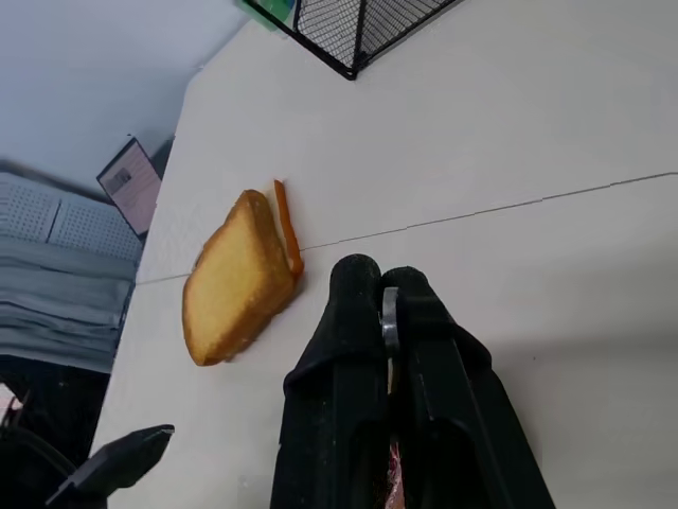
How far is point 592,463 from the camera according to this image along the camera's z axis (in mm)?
156

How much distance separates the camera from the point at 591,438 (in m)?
0.158

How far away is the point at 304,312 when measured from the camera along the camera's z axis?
31.2 cm

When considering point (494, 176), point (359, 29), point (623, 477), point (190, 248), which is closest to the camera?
point (623, 477)

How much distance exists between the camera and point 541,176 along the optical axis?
0.670ft

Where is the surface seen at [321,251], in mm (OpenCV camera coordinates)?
(-11, -4, 318)

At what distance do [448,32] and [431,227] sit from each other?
145mm

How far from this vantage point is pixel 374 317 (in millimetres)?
69

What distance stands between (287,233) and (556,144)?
0.679 feet

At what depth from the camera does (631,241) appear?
167 mm

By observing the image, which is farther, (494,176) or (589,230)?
(494,176)

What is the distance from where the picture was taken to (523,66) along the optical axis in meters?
0.231

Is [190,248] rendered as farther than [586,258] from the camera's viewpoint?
Yes

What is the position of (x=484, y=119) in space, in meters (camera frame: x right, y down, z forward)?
(0.085, -0.080, 0.241)

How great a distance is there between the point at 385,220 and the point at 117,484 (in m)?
0.206

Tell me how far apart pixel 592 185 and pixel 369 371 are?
0.566 ft

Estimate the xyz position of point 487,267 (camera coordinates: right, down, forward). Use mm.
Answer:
(76, 5, 212)

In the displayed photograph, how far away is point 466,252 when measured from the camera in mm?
224

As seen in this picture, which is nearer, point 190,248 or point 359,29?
point 359,29

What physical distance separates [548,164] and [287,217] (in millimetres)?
215

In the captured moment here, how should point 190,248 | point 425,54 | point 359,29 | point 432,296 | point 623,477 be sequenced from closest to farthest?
point 432,296
point 623,477
point 425,54
point 359,29
point 190,248

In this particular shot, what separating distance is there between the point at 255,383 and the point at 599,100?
290mm

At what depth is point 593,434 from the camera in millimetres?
158
